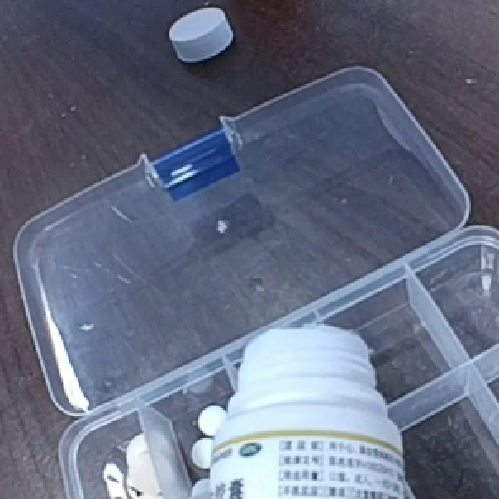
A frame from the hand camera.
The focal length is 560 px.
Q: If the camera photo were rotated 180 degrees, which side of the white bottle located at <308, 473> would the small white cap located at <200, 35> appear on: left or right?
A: Right.
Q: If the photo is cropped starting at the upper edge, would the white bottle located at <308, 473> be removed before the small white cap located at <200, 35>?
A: No.
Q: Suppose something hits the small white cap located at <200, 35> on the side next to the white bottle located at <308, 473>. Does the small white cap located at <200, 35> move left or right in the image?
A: Left.
